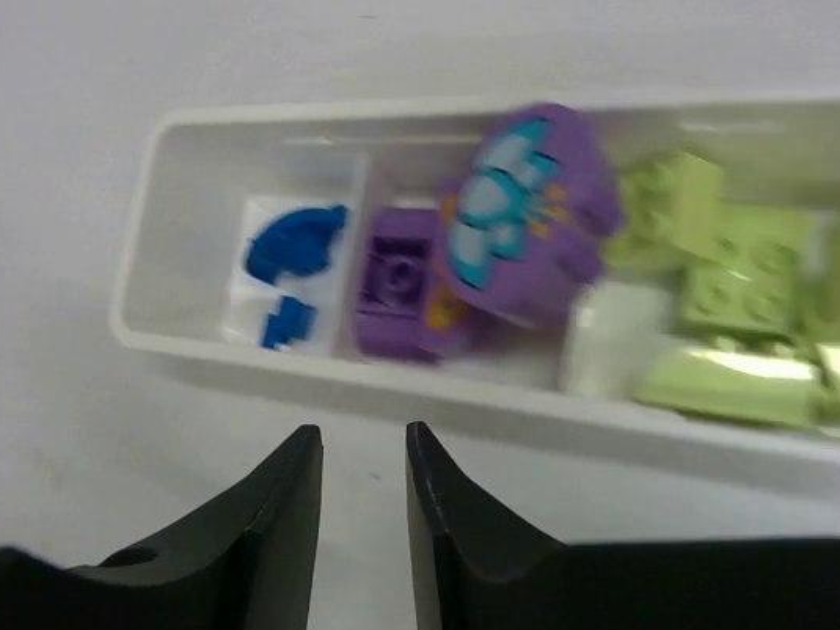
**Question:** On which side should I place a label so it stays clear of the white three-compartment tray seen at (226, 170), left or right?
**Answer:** right

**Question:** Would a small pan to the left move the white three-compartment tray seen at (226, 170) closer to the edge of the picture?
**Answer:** no

